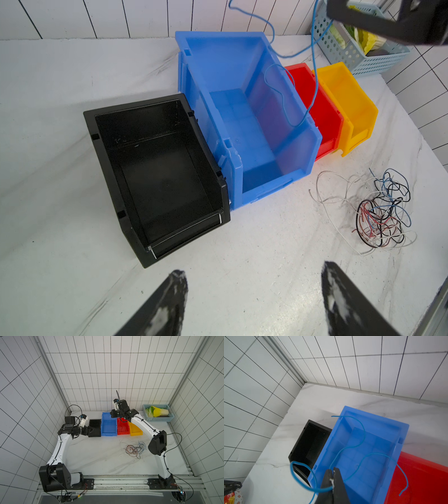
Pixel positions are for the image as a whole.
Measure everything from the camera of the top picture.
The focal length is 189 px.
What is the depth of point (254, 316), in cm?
27.3
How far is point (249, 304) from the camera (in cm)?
27.6
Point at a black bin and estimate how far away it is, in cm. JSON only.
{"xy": [157, 186], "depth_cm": 28.4}
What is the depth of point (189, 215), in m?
0.29
